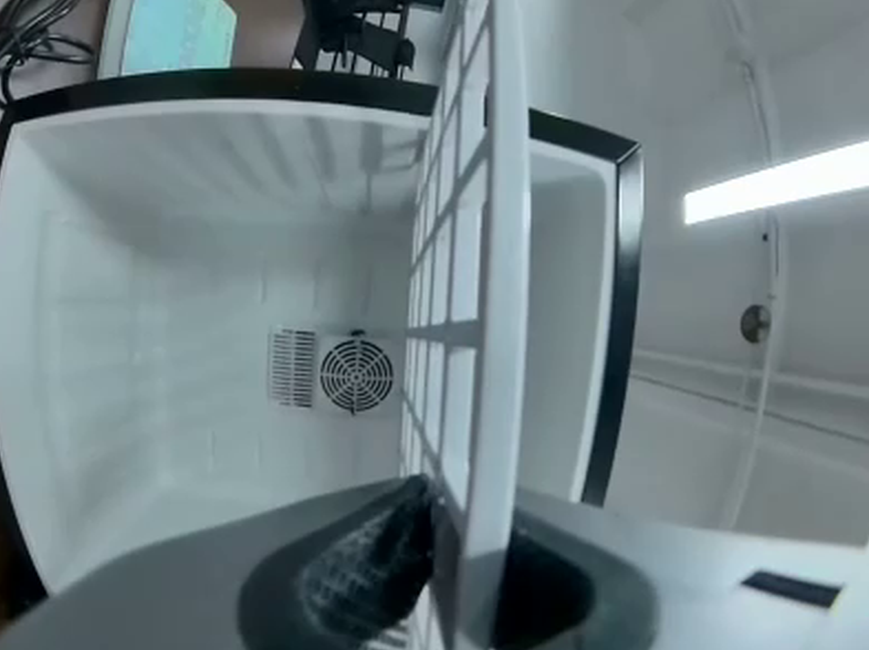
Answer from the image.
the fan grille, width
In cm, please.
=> 8
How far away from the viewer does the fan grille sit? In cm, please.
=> 35
